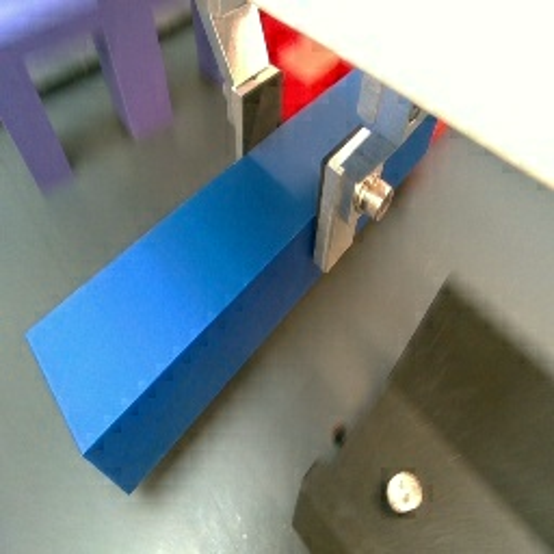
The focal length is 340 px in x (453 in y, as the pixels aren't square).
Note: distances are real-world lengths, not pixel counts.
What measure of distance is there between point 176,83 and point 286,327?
0.605ft

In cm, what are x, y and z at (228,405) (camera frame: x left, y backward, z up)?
(1.8, -14.5, -4.0)

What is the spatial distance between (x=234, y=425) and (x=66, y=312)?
0.071 meters

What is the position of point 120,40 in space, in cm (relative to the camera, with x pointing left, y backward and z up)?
(8.7, -19.5, 10.4)

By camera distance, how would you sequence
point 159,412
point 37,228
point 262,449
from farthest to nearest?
point 37,228
point 262,449
point 159,412

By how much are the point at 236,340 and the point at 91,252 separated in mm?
102

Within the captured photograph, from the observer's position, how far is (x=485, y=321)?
4.81 inches

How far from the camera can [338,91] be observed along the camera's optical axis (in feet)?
0.599

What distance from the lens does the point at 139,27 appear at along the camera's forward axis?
0.199m

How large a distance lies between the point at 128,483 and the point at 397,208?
17.2 cm

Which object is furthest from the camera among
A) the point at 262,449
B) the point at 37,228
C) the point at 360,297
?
the point at 37,228

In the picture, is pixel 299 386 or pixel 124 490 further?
pixel 299 386

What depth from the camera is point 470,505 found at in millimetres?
122

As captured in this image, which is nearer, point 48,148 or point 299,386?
point 299,386

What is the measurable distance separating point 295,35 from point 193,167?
10.7cm

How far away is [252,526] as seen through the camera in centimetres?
12.4

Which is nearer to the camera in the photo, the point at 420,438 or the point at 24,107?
the point at 420,438

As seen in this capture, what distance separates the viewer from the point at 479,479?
0.410 feet

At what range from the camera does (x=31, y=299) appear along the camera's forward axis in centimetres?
16.9

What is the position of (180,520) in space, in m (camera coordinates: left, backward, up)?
(0.033, -0.125, -0.067)

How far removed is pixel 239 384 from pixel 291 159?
3.14 inches

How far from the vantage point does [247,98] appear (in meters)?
0.145

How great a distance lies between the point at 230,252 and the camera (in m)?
0.129
